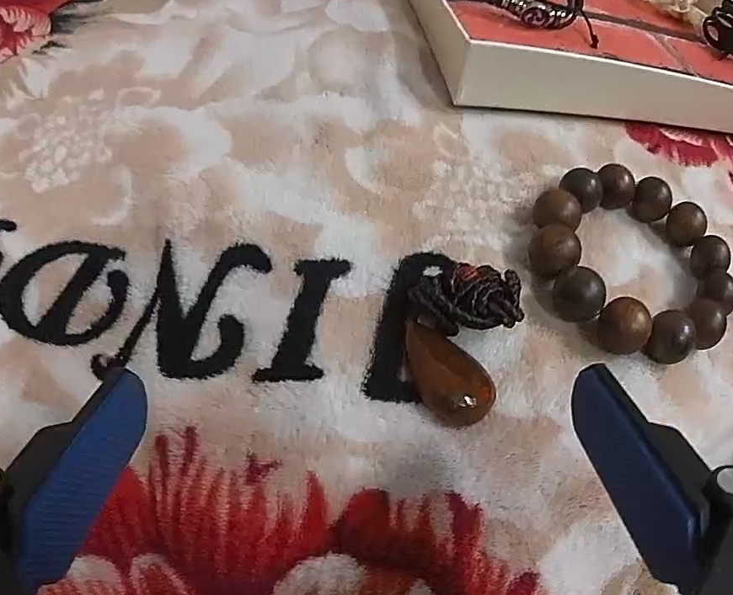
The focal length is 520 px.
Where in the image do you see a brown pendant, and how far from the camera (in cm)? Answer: <454, 378>, 15 cm
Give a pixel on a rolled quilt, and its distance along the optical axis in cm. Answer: not in the image
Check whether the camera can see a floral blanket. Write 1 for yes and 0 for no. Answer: 1
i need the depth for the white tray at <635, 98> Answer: 23 cm
